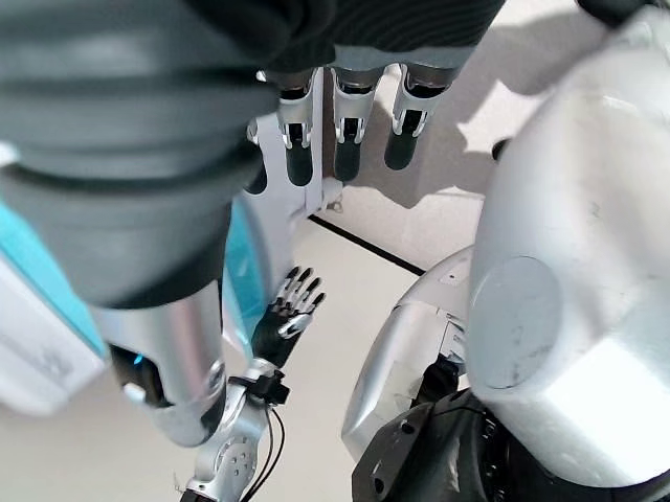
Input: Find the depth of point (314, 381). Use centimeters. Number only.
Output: 81.7
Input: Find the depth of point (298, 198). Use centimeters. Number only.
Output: 86.7
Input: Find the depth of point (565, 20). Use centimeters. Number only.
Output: 55.0
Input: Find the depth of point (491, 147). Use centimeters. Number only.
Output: 74.9
